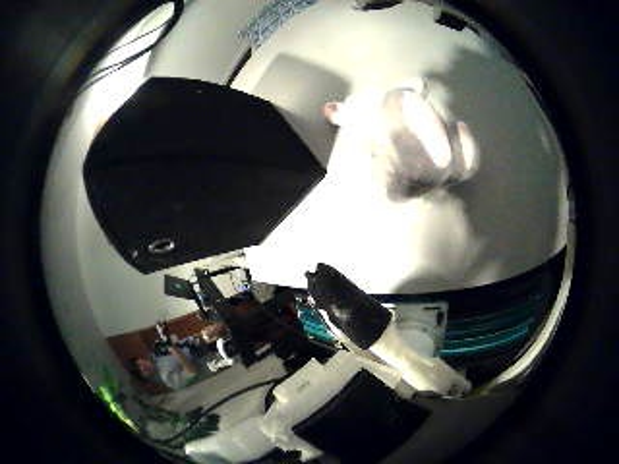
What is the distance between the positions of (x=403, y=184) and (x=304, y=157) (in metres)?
0.148

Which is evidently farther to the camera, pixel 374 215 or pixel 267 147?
pixel 374 215

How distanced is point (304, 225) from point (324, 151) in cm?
13.2

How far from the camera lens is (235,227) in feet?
0.725

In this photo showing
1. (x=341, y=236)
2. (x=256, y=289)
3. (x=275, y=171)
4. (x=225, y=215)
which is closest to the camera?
(x=275, y=171)

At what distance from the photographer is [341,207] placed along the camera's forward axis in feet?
0.705

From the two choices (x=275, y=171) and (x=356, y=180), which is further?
(x=356, y=180)

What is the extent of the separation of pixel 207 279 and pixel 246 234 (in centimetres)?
118.0

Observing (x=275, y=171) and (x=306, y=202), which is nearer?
(x=275, y=171)

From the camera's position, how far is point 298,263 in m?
0.297

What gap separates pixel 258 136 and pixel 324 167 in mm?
111

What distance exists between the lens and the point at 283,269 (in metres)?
0.335

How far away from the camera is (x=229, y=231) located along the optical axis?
0.221 metres

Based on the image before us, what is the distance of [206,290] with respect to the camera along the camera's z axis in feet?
2.957

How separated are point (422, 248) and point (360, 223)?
0.089 m

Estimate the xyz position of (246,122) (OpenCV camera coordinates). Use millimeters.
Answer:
(-78, -137, 155)

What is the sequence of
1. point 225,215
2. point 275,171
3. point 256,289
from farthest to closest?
point 256,289 > point 225,215 > point 275,171

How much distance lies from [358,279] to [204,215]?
0.231 m

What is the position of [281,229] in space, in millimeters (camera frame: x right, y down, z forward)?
(-56, 2, 315)

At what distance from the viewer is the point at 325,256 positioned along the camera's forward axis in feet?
0.815

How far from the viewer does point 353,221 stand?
0.207 metres

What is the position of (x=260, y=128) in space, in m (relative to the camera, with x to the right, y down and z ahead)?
(-0.063, -0.134, 0.168)

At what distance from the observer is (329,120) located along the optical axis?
0.198 m
